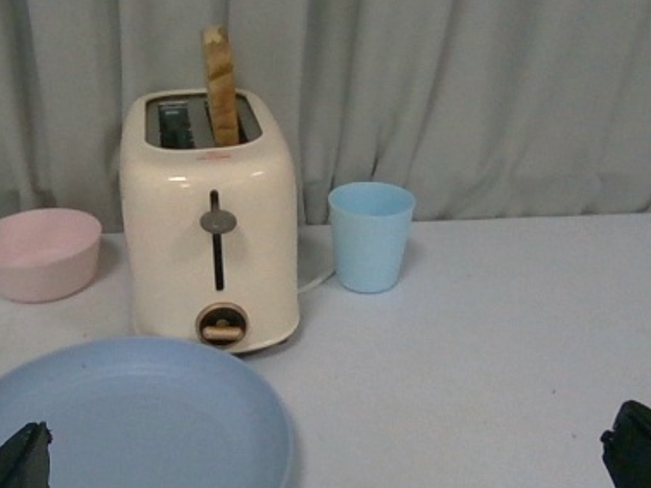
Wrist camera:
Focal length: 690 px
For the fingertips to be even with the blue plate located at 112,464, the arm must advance 0.25 meters.
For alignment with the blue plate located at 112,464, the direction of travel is left.
